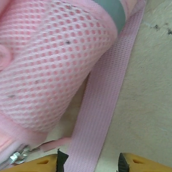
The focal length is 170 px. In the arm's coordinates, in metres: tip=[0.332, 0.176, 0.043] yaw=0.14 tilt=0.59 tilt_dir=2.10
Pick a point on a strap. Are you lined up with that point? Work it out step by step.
Strap: pixel (100, 127)
Going straight down, the gripper lands at: (101, 149)
Offset right in the image ≈ -0.002 m
Offset up in the image ≈ 0.016 m
Image right, in the arm's axes = (cos(yaw), sin(yaw)) = (cos(0.14), sin(0.14)) = (0.990, 0.140)
Image up, in the arm's axes = (-sin(yaw), cos(yaw)) = (-0.140, 0.990)
Move = offset right × image right + offset up × image up = -0.002 × (0.990, 0.140) + 0.016 × (-0.140, 0.990) = (-0.004, 0.016) m
New position = tip + move = (0.332, 0.176) + (-0.004, 0.016) = (0.328, 0.192) m
Distance to move = √((-0.004)² + 0.016²) = 0.016 m
Lined up (within 0.02 m)? 0.016 < 0.02, so yes
